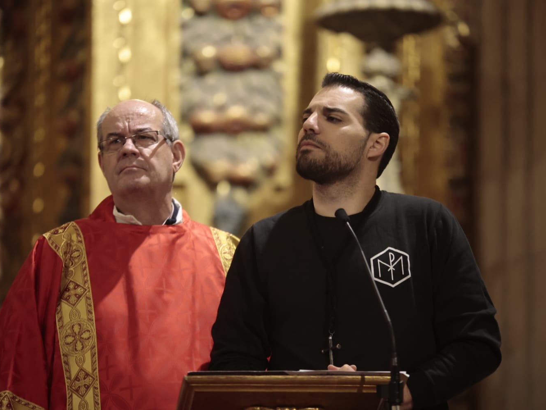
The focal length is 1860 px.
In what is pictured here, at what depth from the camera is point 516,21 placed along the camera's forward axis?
10.7 m

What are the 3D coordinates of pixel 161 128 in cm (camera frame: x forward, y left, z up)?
(683, 41, 28)

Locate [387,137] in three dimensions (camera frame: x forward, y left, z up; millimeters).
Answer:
(5722, -351, 207)

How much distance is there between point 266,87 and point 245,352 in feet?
17.8

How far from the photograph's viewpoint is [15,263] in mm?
10739

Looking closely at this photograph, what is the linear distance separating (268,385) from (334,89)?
1403 mm

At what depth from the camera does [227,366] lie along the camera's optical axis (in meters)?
5.44

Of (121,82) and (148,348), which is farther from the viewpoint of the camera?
(121,82)

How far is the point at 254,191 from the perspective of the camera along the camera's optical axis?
1071cm

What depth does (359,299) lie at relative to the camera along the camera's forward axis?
17.6ft

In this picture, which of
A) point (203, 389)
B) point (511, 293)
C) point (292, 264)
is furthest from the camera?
point (511, 293)

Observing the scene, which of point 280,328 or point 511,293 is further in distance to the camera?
point 511,293

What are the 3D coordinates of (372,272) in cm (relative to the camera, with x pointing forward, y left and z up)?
(537, -29, -19)

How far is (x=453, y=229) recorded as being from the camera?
18.0 feet

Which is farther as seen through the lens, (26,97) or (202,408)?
(26,97)

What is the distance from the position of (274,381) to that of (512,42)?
639cm

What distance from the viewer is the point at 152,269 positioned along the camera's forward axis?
261 inches

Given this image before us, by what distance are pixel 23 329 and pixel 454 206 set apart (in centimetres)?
527

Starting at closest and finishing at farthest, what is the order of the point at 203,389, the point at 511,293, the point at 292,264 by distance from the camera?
the point at 203,389 < the point at 292,264 < the point at 511,293

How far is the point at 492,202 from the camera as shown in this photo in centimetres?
1057

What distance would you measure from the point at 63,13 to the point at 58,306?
4.87 metres

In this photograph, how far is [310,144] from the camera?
5.55m

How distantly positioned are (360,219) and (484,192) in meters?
5.19
